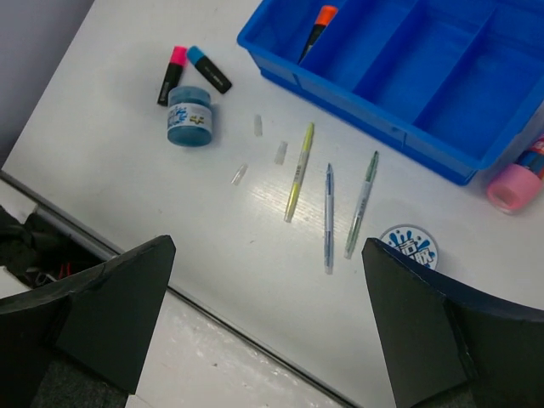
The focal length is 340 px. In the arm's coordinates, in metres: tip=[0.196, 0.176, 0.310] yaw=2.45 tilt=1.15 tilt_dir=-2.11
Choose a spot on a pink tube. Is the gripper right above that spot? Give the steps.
Pink tube: at (513, 185)
Where the gripper would land: (349, 272)
Error right in the image ≈ 0.180 m
Error up in the image ≈ 0.085 m
Image right, in the arm's axes = (cos(yaw), sin(yaw)) = (cos(2.45), sin(2.45)) = (-0.770, 0.638)
Image up, in the arm's axes = (-sin(yaw), cos(yaw)) = (-0.638, -0.770)
Move = error right · image right + error up · image up = 0.180 · (-0.770, 0.638) + 0.085 · (-0.638, -0.770) = (-0.193, 0.049) m
New position = tip + move = (0.196, 0.176) + (-0.193, 0.049) = (0.003, 0.225) m
Length of the move = √((-0.193)² + 0.049²) = 0.199 m
Lined up (within 0.02 m)? 0.199 ≥ 0.02, so no
